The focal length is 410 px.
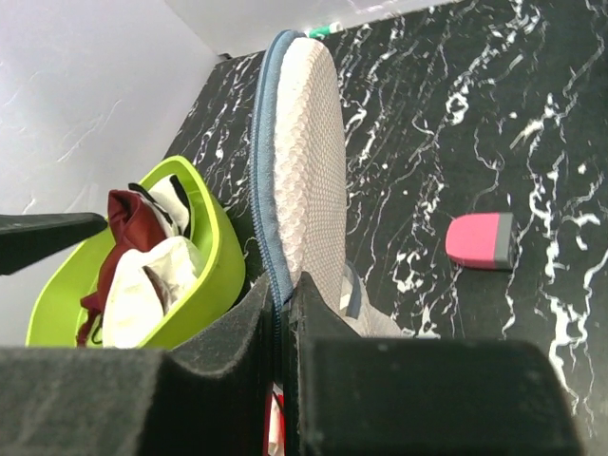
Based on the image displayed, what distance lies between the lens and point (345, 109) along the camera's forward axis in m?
0.548

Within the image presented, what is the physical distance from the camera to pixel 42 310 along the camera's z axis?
0.624 m

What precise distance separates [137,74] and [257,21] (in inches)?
9.79

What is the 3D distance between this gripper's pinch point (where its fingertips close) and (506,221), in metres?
0.248

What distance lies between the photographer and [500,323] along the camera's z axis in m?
0.315

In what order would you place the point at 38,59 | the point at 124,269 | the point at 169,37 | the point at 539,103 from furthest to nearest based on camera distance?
the point at 169,37 > the point at 38,59 > the point at 124,269 > the point at 539,103

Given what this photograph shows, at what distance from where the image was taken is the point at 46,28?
66.7 centimetres

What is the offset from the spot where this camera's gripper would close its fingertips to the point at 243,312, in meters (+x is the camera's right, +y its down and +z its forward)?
(-0.007, 0.002, -0.046)

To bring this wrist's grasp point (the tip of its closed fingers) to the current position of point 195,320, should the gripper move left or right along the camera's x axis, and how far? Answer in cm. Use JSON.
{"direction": "left", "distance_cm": 11.1}

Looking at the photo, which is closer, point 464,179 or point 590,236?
point 590,236

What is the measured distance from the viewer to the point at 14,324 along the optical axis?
0.685 metres

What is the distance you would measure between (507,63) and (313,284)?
1.369 ft

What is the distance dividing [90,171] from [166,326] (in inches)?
17.54

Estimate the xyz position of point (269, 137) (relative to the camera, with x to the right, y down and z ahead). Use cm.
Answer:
(-1.1, -2.9, 13.3)

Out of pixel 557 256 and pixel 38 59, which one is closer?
pixel 557 256

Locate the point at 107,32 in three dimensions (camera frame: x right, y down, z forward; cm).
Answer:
(-35.0, -34.8, 73.3)

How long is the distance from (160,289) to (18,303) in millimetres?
338

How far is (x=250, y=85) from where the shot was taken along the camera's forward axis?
731mm

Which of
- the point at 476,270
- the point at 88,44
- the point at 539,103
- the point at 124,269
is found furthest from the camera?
the point at 88,44

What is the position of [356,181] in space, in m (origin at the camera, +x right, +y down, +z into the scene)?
(0.060, -0.053, 0.473)

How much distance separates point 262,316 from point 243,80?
0.723m

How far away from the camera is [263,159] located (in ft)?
0.425

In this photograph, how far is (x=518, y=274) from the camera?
1.066 feet

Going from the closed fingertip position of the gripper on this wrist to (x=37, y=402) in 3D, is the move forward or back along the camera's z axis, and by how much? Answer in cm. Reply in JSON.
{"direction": "back", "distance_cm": 11.8}

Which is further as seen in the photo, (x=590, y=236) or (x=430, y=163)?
(x=430, y=163)

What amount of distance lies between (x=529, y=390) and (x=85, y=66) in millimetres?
842

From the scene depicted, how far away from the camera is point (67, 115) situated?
704mm
